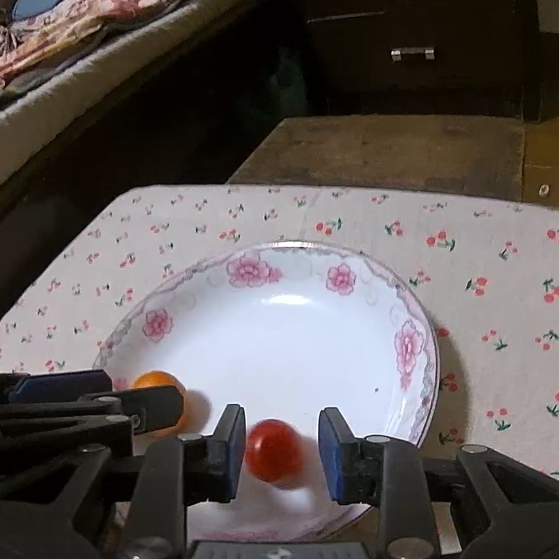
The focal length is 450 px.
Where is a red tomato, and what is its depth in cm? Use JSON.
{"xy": [272, 452], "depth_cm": 18.1}
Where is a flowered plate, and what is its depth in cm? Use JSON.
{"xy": [286, 331], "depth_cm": 25.6}
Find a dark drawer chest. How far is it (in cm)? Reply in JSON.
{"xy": [412, 6], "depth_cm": 72.2}
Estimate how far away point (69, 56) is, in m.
0.453
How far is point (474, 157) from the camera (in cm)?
35.3
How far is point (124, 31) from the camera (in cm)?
51.4
